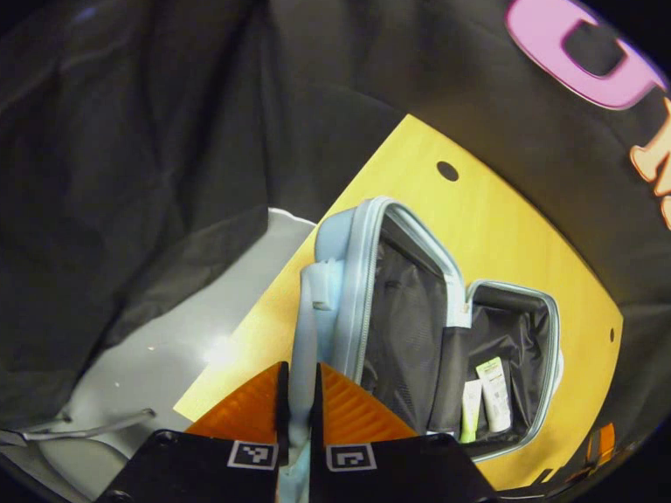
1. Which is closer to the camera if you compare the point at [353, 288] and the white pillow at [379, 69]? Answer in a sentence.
I can't tell, because I don't see any white pillow.
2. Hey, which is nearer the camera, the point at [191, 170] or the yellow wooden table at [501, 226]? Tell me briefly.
Going with the yellow wooden table at [501, 226].
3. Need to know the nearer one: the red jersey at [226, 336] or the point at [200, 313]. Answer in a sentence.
I can't tell, because I don't see any red jersey.
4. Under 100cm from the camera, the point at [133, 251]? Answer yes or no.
yes
